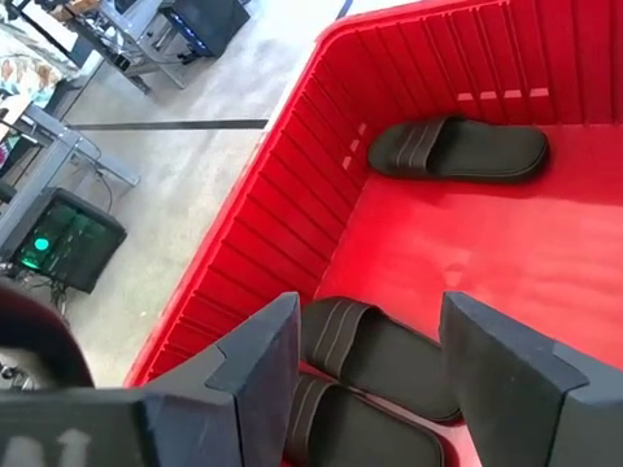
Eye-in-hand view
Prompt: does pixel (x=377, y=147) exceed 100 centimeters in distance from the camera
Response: Nope.

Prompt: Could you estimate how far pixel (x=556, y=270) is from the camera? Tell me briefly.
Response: Maybe 45.4 centimeters.

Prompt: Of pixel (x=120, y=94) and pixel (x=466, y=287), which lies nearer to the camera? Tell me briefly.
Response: Pixel (x=466, y=287) sits closer.

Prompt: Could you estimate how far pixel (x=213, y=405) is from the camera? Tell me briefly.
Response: 5.1 centimeters from the camera.

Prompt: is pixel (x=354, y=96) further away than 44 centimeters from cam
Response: Yep.

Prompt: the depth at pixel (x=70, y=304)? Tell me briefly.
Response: Approximately 272.8 centimeters.

